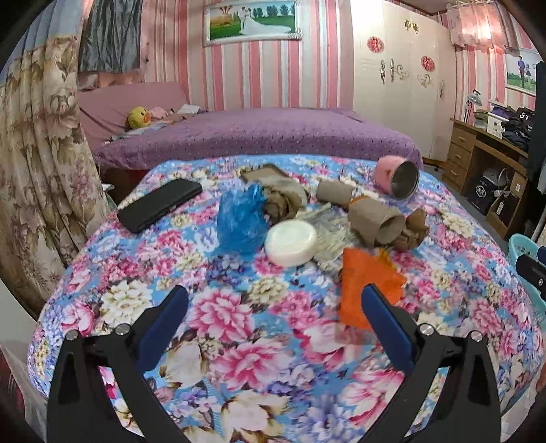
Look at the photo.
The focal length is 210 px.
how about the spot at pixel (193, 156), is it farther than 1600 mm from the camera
Nope

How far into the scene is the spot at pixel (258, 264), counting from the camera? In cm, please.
Around 22.4 cm

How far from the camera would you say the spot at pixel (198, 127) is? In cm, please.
Around 117.3 cm

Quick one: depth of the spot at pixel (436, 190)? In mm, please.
Around 357 mm

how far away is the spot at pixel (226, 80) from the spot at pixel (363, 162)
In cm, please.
Around 278.9 cm

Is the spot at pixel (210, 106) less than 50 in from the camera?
Nope

